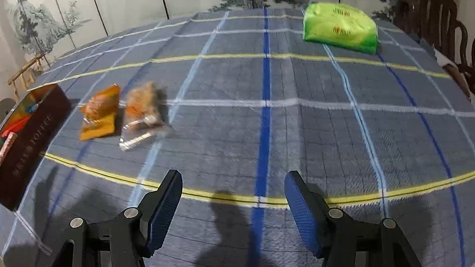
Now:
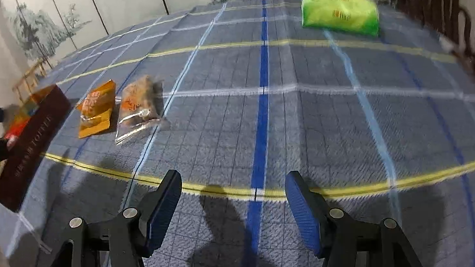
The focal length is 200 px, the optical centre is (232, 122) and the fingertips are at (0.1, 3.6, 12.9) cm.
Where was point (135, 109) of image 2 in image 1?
[140, 115]
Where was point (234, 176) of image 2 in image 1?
[238, 184]
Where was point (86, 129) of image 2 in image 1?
[89, 132]
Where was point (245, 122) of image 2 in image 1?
[249, 133]
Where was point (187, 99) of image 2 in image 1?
[191, 108]
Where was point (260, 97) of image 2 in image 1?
[263, 109]
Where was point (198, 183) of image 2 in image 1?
[204, 189]
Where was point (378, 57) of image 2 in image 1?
[376, 74]
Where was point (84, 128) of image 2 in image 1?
[87, 130]
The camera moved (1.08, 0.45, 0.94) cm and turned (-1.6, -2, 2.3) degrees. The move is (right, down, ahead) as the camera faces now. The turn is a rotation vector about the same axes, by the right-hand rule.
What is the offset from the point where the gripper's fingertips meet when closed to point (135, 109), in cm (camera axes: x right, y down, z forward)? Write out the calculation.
Match in image 1: (140, 115)
Lens distortion: too large to triangulate
Depth by eye ≈ 19.3 cm
Right of the camera ≈ -10.2 cm
Down from the camera ≈ -1.4 cm
From the fingertips = (right, down, depth) - fingertips = (-10.2, -1.4, 19.3) - (0.1, 3.6, 12.9) = (-10.3, -5.0, 6.4) cm
Between the fingers? no
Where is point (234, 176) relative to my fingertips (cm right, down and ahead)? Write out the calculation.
Match in image 1: (238, 184)
Lens distortion: too large to triangulate
Depth by eye ≈ 14.2 cm
Right of the camera = (x - centre x) · depth / focal length = (234 - 232) · 14.2 / 200 = 0.1 cm
Down from the camera = (y - centre y) · depth / focal length = (176 - 122) · 14.2 / 200 = 3.8 cm
From the fingertips = (right, down, depth) - fingertips = (0.1, 3.8, 14.2) - (0.1, 3.6, 12.9) = (0.0, 0.2, 1.3) cm
Between the fingers? maybe
